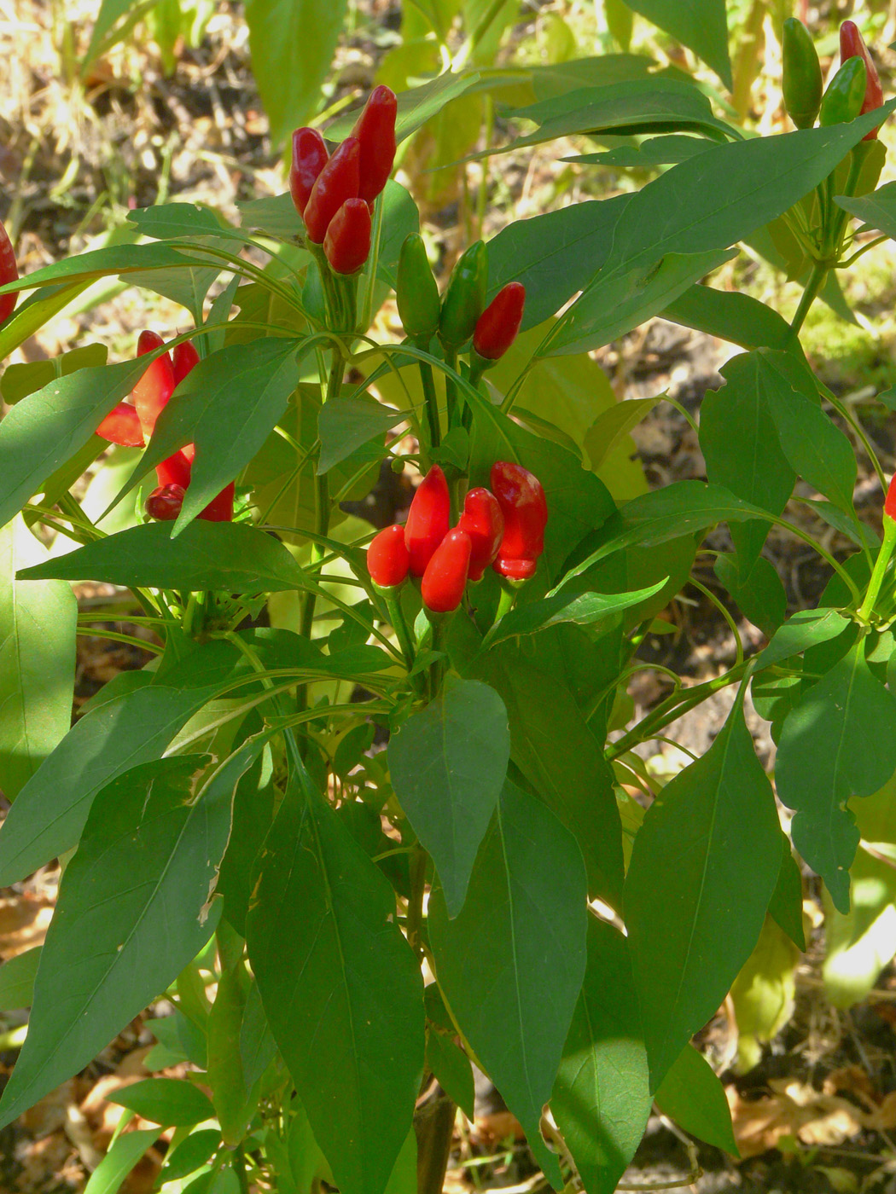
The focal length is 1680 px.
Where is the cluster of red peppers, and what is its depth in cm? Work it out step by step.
Position in the image: (142, 427)
Edge pixels: (140, 334), (178, 513)
Size in pixels = √((178 − 140)² + (513 − 334)²) = 183 px
True size ≈ 4.8 cm
Depth = focal length × true size / size in pixels = 1680 × 4.8 / 183 = 44.1 cm
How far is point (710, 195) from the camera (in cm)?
39.7
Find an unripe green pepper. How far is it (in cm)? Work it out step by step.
Position in the image: (800, 74)
Edge pixels: (794, 17), (805, 128)
Size in pixels = √((805 − 794)² + (128 − 17)²) = 112 px
True size ≈ 3.1 cm
Depth = focal length × true size / size in pixels = 1680 × 3.1 / 112 = 46.5 cm
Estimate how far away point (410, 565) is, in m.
0.405
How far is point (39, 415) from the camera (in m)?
0.388
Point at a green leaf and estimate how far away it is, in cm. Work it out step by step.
Position in the image: (519, 957)
Edge pixels: (519, 788), (551, 1182)
Size in pixels = √((551 − 519)² + (1182 − 788)²) = 395 px
True size ≈ 9.2 cm
Depth = focal length × true size / size in pixels = 1680 × 9.2 / 395 = 39.1 cm
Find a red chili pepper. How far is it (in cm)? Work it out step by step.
Position in the image: (376, 141)
Edge pixels: (370, 202), (381, 85)
Size in pixels = √((381 − 370)² + (202 − 85)²) = 118 px
True size ≈ 2.8 cm
Depth = focal length × true size / size in pixels = 1680 × 2.8 / 118 = 39.9 cm
